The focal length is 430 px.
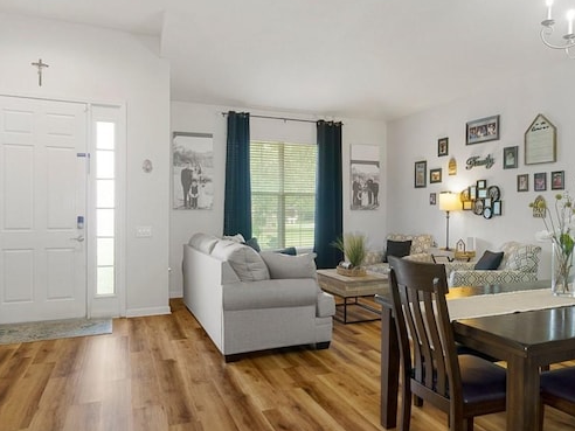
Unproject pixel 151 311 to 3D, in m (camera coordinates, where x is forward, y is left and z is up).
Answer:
(5.16, 1.56, -1.11)

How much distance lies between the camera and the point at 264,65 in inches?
200

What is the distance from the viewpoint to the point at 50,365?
3591 millimetres

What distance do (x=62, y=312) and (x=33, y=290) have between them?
0.37 m

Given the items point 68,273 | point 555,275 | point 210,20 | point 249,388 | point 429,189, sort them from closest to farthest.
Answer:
point 555,275, point 249,388, point 210,20, point 68,273, point 429,189

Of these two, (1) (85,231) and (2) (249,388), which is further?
(1) (85,231)

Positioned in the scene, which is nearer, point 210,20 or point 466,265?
point 210,20

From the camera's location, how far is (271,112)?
281 inches

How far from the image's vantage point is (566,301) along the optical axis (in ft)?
7.57

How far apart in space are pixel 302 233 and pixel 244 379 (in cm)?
426

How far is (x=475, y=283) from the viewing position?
422cm

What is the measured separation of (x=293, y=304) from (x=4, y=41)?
3.96 m

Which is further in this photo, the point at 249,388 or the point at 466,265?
the point at 466,265

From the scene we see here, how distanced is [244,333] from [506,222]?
12.1ft

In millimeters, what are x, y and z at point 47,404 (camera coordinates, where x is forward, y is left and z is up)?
(2875, 1515, -1200)

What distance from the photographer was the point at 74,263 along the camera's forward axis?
16.0ft

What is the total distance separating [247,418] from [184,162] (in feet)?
15.0

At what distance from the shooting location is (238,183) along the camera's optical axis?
6.73 meters

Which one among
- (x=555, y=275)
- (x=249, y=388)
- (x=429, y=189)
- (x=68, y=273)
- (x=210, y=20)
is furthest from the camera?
(x=429, y=189)

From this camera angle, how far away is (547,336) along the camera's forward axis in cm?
168

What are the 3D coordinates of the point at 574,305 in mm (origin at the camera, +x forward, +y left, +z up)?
(2231, -1540, -483)

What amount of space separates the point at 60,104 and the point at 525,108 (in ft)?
17.5

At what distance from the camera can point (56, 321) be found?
4.81 m
